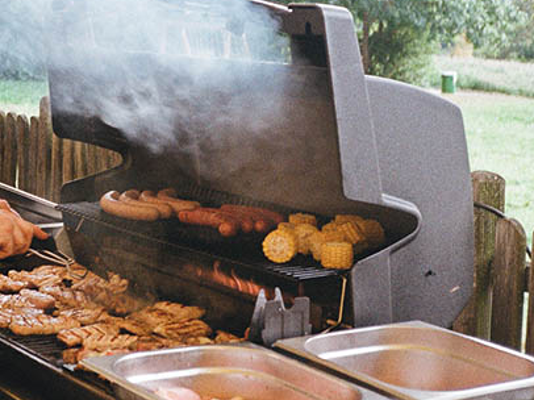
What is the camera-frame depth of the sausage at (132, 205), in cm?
264.1
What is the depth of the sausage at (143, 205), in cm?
270.1
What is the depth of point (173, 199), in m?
2.725
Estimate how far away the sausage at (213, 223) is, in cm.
252.1
